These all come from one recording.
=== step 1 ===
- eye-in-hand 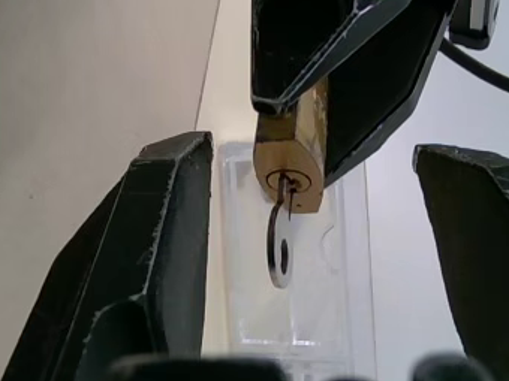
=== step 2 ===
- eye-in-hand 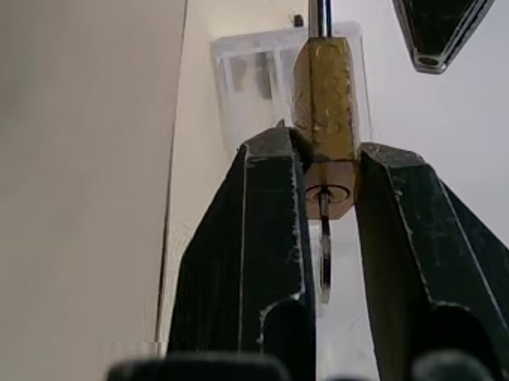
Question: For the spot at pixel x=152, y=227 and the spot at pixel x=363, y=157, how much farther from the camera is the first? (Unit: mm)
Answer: 224 mm

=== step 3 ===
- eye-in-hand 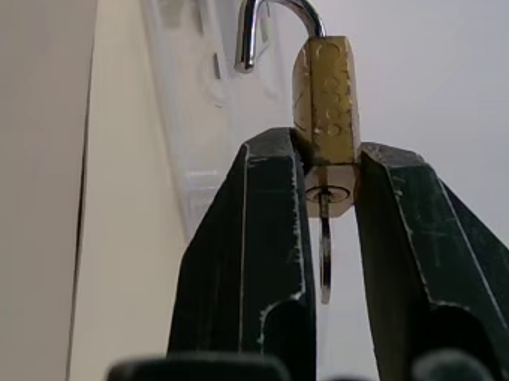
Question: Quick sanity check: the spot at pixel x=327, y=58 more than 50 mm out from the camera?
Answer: yep

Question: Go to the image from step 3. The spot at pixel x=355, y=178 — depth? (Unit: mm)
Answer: 95 mm

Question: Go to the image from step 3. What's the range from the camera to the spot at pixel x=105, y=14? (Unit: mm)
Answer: 333 mm

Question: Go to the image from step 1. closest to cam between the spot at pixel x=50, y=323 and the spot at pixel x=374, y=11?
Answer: the spot at pixel x=50, y=323

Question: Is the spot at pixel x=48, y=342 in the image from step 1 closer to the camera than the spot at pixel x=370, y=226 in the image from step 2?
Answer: yep

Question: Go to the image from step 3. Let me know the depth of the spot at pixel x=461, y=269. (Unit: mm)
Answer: 65 mm

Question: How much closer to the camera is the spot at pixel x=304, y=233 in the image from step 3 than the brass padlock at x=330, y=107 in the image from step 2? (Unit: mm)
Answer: 29 mm

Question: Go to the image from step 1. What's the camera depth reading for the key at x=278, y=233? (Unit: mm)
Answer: 96 mm

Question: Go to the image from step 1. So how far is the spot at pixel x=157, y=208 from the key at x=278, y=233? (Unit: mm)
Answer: 26 mm

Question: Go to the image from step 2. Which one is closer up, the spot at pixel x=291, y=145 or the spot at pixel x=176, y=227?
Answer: the spot at pixel x=291, y=145

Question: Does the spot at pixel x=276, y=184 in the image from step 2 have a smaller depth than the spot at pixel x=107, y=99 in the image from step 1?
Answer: yep

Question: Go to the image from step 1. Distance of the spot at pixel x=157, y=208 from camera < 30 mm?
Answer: nope

